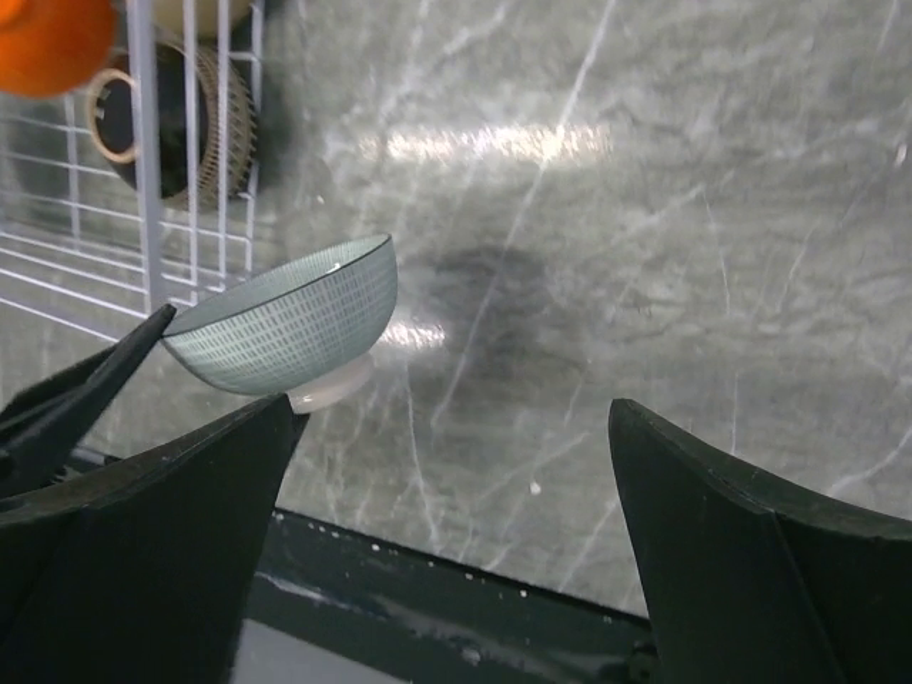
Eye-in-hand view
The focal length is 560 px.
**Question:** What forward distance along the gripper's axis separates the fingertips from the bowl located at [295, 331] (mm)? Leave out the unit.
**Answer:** 52

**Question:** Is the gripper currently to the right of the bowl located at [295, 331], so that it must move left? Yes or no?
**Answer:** yes

